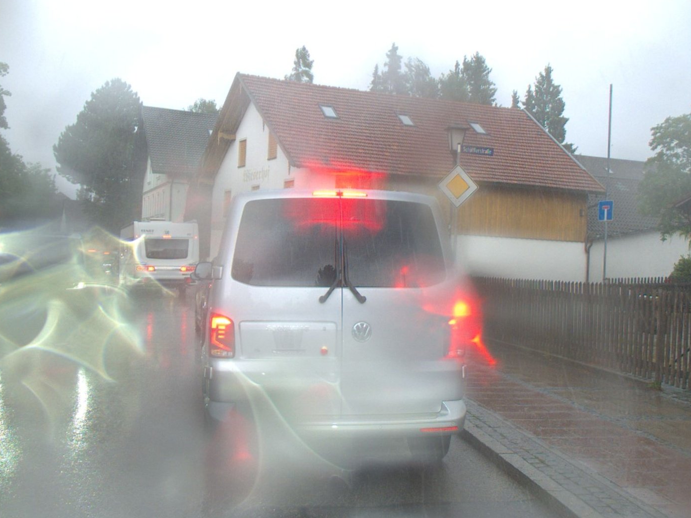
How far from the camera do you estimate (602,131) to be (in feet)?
82.3

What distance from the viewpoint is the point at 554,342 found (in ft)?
38.3

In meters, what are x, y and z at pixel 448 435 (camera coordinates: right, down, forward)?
(0.67, 1.10, 5.26)

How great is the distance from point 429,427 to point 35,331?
12.3 meters

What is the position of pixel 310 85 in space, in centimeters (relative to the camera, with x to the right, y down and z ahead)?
(-167, -789, 3818)

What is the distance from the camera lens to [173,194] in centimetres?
5638

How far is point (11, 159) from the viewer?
158 feet

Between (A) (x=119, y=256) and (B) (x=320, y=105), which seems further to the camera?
(B) (x=320, y=105)

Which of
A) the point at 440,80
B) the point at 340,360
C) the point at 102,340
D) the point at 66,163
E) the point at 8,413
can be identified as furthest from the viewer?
the point at 66,163

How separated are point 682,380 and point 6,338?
1226 centimetres

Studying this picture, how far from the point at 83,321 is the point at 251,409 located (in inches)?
482

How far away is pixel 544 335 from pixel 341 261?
24.6 ft

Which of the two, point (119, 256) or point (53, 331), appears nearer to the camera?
point (53, 331)

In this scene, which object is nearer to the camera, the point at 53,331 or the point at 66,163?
the point at 53,331

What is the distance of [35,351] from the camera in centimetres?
1574

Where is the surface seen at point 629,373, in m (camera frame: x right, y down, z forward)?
(3.37, 1.30, 9.64)

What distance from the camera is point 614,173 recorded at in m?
25.1

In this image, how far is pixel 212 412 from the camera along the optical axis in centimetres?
516

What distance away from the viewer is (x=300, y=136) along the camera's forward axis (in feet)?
109

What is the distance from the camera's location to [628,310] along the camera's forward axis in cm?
975

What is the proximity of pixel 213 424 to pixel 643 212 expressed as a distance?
71.9 ft

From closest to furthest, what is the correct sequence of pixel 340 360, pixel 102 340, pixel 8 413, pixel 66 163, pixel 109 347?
pixel 340 360 < pixel 8 413 < pixel 109 347 < pixel 102 340 < pixel 66 163

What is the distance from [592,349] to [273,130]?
24.1 meters
